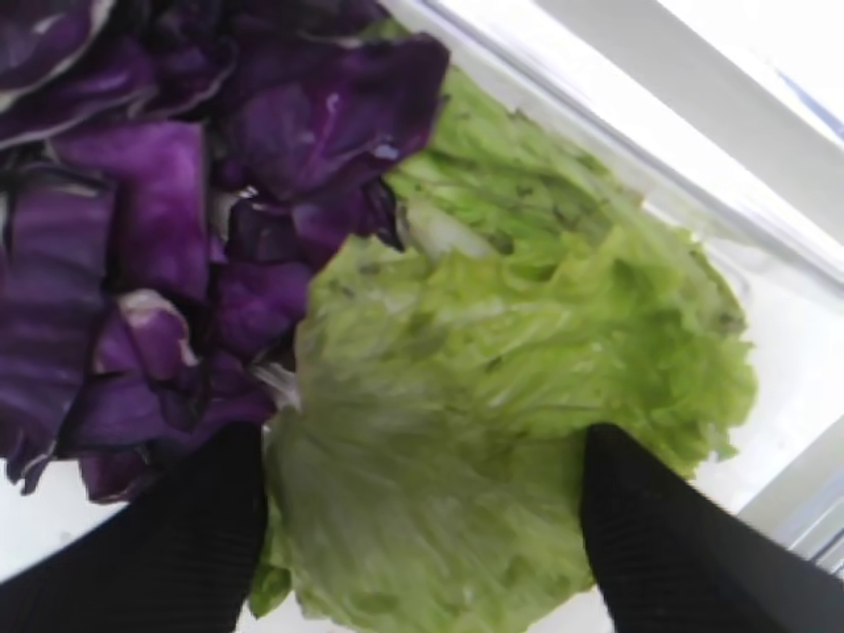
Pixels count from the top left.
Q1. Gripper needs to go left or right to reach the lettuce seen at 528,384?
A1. Right.

